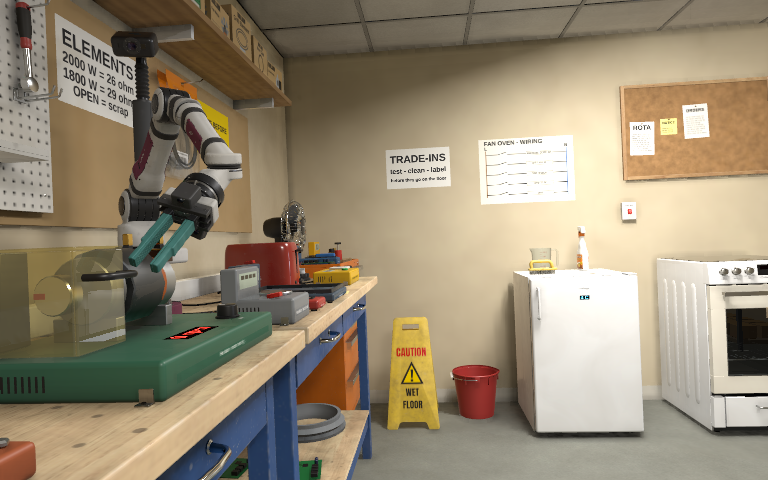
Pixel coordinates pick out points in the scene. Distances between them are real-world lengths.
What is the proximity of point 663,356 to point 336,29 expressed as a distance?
2828 millimetres

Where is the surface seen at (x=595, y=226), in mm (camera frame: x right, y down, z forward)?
(1356, -87, 3246)

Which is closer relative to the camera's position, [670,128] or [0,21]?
[0,21]

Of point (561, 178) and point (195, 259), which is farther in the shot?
point (561, 178)

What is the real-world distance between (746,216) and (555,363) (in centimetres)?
165.8

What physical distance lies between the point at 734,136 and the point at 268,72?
2.84m

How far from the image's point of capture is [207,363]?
71.2 cm

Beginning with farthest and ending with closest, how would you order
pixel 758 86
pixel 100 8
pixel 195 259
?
pixel 758 86 → pixel 195 259 → pixel 100 8

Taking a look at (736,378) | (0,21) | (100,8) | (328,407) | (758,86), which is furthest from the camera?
(758,86)

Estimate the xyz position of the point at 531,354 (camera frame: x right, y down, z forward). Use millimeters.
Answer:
(796, 618, 2730)

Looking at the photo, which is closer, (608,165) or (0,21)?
(0,21)

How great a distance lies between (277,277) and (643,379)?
256.8 centimetres

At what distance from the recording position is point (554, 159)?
10.714ft

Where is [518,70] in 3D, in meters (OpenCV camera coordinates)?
(0.873, -1.100, 3.285)

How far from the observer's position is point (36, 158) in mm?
1043

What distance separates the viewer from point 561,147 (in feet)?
10.70

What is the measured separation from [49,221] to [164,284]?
595 millimetres

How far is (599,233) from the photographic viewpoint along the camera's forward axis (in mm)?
3243

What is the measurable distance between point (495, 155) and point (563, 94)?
0.58 m

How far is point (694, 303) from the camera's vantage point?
2.75 m

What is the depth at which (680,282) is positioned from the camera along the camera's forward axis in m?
2.90

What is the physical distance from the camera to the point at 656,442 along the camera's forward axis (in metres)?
2.57

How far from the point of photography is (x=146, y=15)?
1550mm
